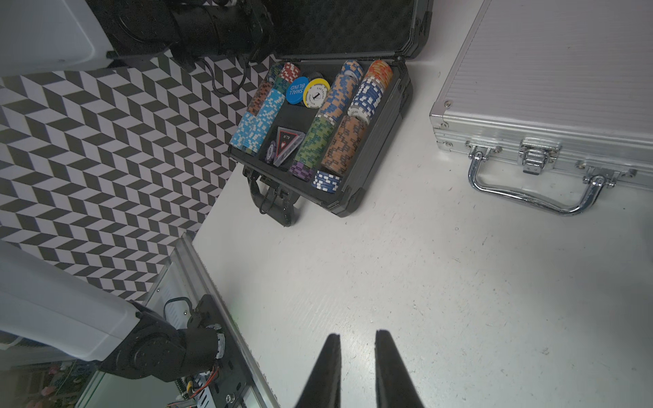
Before grasping the silver case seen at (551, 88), does the gripper need to go left? Return JSON.

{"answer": false}

In the wrist camera's image, what's the vertical gap between the silver case and the gripper's pointing direction in inches? Return JSON. Use signs: + is up.

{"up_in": 3.4}

After going 3.1 inches forward, am I still short of the silver case? Return JSON.

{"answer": true}

